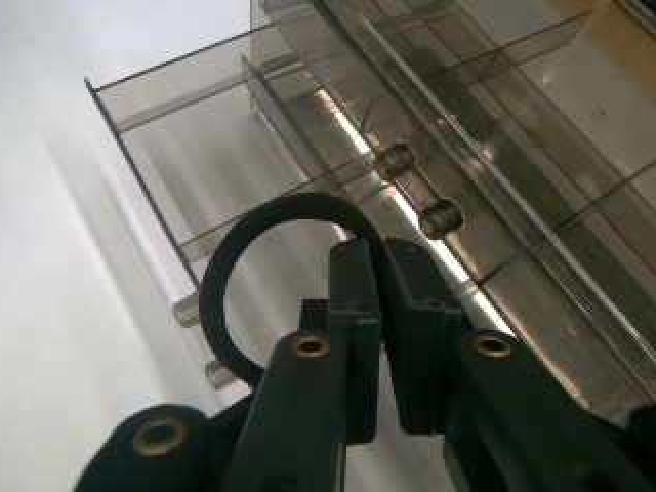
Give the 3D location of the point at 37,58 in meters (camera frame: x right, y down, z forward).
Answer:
(-0.162, -0.105, 0.250)

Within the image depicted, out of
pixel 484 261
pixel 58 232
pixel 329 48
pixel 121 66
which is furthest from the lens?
pixel 121 66

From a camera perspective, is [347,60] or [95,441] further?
[95,441]

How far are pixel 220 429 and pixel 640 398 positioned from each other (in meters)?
0.107

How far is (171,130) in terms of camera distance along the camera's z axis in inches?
9.57

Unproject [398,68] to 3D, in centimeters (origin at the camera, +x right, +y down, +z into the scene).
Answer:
(2.3, -5.7, 14.2)

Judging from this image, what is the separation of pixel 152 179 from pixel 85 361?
3.67 inches

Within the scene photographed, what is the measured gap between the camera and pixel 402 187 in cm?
14.9

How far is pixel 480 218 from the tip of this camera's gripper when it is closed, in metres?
0.045

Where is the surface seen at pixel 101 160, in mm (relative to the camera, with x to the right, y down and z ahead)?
(-116, -44, 229)

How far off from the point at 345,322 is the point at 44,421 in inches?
6.41

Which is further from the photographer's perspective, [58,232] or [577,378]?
[58,232]

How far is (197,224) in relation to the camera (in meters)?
0.222

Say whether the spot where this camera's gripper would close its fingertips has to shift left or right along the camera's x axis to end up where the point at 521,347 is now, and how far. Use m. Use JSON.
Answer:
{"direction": "right", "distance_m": 0.020}

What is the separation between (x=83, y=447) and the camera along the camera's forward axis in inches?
6.88

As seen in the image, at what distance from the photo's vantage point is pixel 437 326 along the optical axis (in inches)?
2.98

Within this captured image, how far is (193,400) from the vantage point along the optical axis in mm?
188

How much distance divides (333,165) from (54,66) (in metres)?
0.175

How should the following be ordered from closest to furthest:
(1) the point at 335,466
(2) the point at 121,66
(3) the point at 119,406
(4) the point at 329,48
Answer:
(1) the point at 335,466 → (4) the point at 329,48 → (3) the point at 119,406 → (2) the point at 121,66

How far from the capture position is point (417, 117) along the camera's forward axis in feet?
0.452

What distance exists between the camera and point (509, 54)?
18.9cm

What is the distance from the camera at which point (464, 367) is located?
0.217 ft

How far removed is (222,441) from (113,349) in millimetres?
149

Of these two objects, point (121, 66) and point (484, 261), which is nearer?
point (484, 261)

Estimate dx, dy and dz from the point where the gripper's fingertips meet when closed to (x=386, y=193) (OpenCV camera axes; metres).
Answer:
(0.012, -0.029, 0.063)

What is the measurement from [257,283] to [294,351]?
0.146 meters

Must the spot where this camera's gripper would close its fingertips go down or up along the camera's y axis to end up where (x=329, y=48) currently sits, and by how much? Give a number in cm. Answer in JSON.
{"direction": "up", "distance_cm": 8.1}
